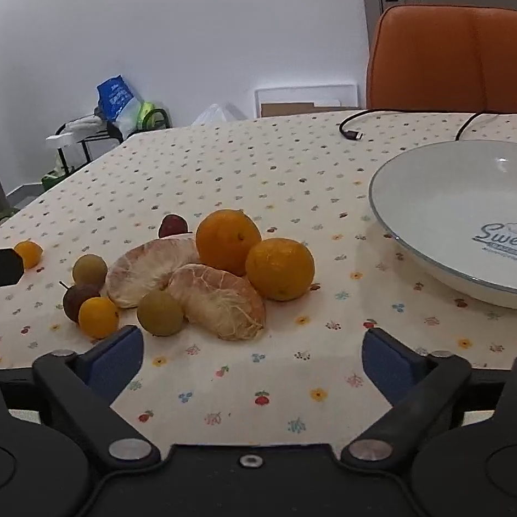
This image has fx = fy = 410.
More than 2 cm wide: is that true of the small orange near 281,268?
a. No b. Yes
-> b
